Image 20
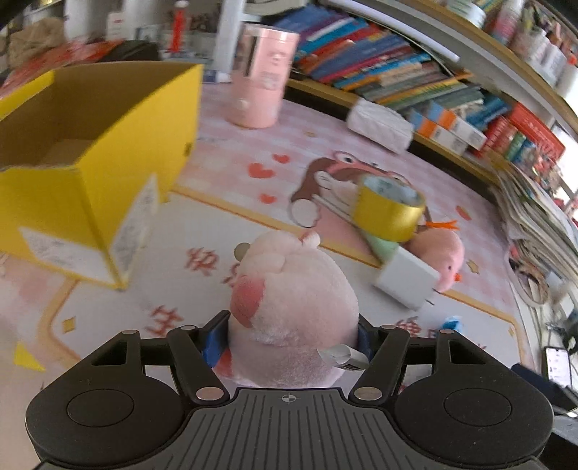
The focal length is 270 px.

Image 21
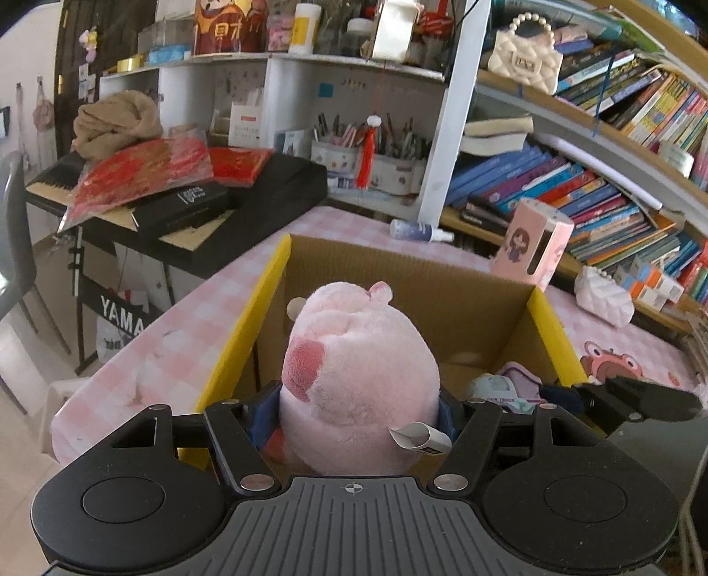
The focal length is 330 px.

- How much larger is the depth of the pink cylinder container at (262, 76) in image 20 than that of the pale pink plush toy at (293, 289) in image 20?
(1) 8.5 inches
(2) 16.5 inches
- (1)
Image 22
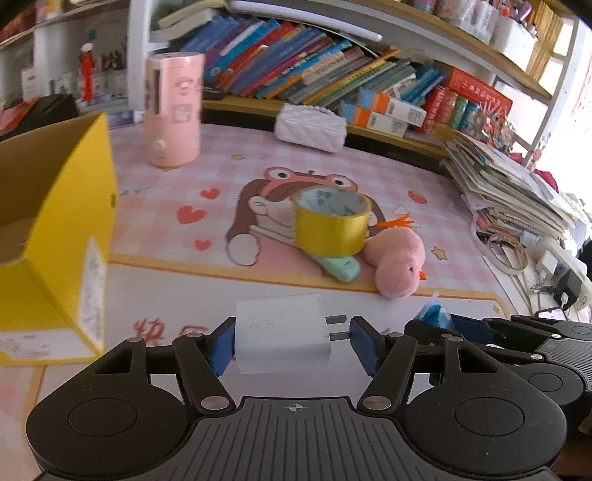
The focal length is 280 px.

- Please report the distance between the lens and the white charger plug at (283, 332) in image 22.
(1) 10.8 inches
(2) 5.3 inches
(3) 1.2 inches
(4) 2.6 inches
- (2)
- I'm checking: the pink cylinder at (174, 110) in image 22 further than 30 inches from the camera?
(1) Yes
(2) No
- (2)
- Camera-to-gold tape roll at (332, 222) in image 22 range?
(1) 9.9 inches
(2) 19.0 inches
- (1)
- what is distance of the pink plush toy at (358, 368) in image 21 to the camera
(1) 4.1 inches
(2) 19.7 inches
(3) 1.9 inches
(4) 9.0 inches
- (1)
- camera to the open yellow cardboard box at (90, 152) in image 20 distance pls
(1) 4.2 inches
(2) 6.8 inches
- (1)
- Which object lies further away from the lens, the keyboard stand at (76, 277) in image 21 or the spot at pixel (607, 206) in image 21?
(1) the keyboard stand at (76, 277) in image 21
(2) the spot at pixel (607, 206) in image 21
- (1)
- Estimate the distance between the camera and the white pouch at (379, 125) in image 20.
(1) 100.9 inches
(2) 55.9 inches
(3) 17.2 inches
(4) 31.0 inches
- (3)
